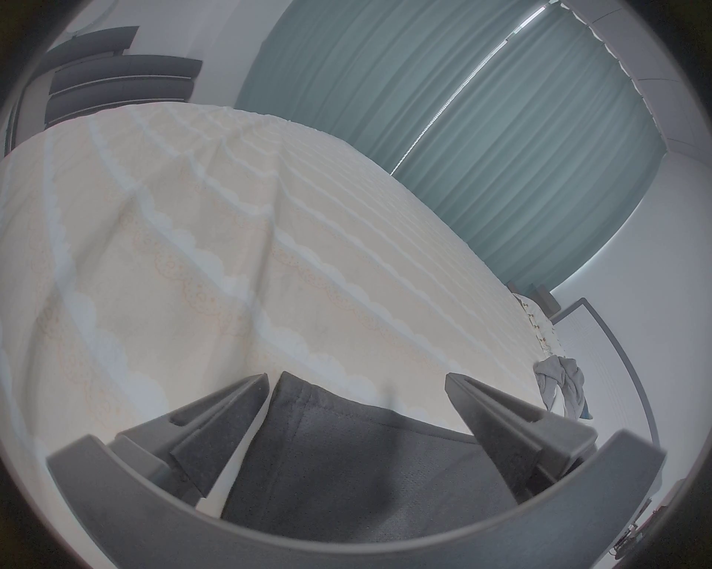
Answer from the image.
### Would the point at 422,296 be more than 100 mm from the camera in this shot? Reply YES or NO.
YES

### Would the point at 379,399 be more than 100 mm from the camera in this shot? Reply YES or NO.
YES

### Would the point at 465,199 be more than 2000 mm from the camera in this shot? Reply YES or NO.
NO

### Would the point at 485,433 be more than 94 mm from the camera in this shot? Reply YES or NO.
NO

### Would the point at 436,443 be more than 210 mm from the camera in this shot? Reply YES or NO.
NO

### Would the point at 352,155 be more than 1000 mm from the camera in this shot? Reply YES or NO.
NO

